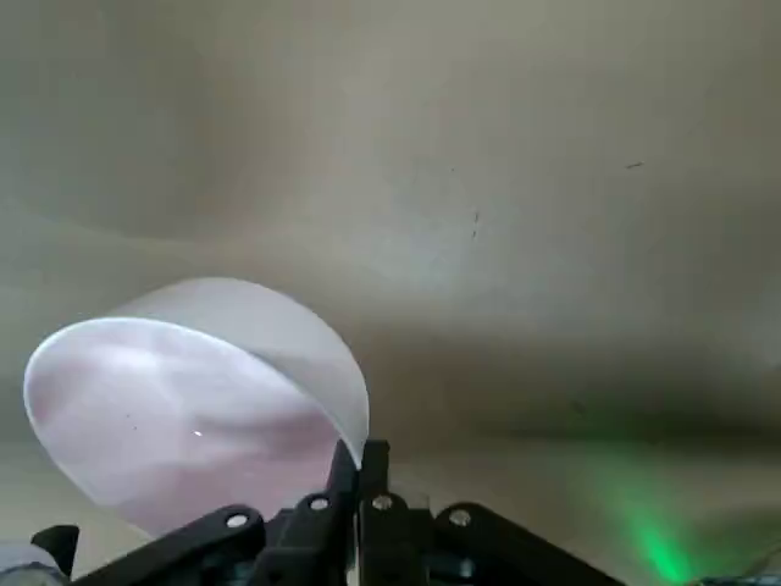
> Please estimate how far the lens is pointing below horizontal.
59°
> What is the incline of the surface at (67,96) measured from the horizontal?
0°
